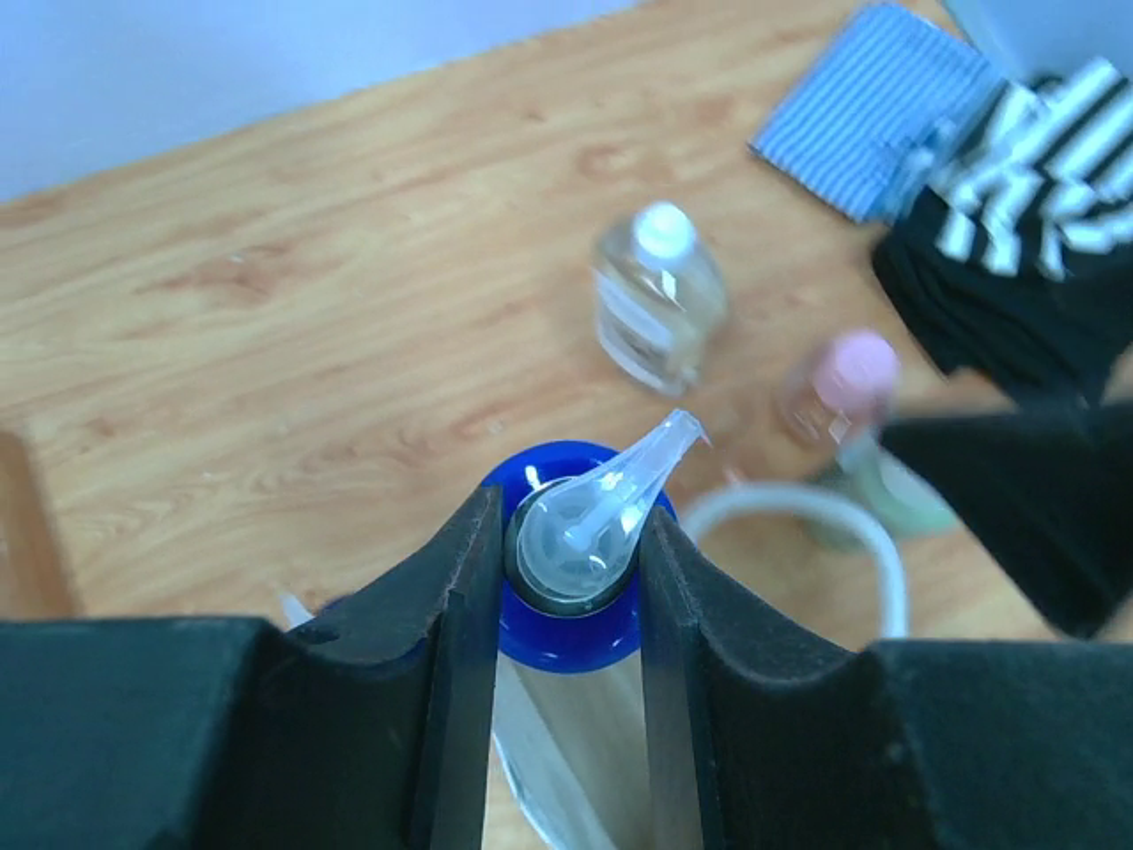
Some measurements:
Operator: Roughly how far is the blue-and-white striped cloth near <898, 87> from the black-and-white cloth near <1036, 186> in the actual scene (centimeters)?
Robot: 15.2 centimeters
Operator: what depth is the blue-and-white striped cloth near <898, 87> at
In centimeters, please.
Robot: 58.4 centimeters
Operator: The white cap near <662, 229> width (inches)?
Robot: 1.3 inches
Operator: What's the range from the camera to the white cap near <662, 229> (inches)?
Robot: 14.3 inches
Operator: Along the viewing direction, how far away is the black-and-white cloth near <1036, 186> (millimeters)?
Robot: 507 millimeters
